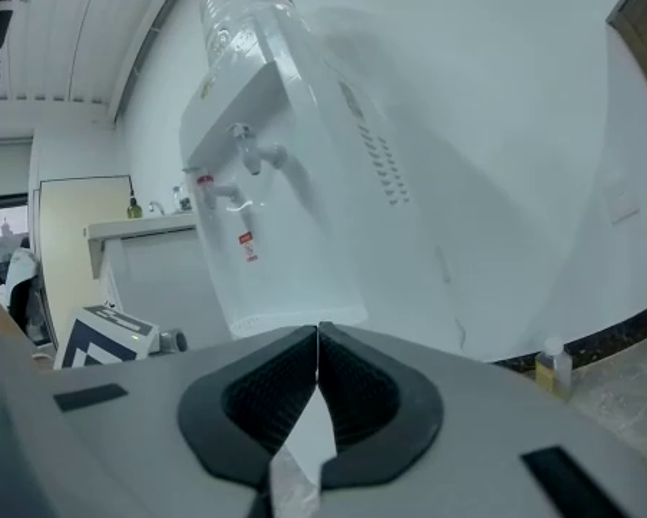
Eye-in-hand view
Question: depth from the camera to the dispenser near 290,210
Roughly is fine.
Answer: The depth is 26 cm.

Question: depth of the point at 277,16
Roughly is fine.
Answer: The depth is 15 cm.

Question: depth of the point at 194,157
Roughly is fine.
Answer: The depth is 31 cm.

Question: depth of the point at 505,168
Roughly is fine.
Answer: The depth is 33 cm.

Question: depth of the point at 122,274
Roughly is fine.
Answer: The depth is 54 cm.

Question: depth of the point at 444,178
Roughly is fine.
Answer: The depth is 40 cm.

